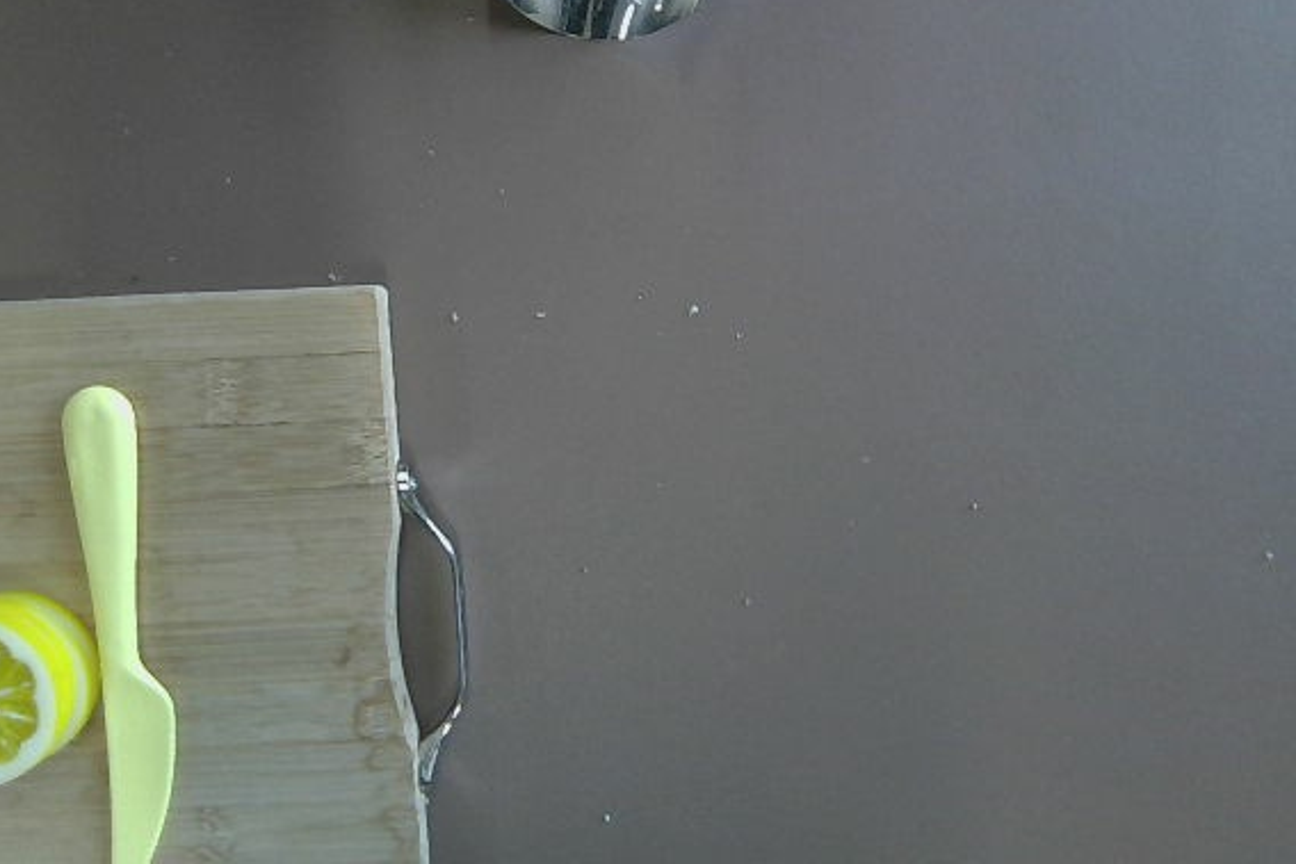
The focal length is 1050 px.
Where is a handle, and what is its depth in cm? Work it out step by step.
Location: (101, 447)
Edge pixels: (98, 386), (101, 659)
Span in pixels = √((101 − 98)² + (659 − 386)²) = 273 px
True span ≈ 9.3 cm
Distance = focal length × true span / span in pixels = 1050 × 9.3 / 273 = 35.8 cm
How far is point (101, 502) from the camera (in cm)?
33.9
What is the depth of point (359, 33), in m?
0.344
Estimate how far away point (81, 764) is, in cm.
36.0
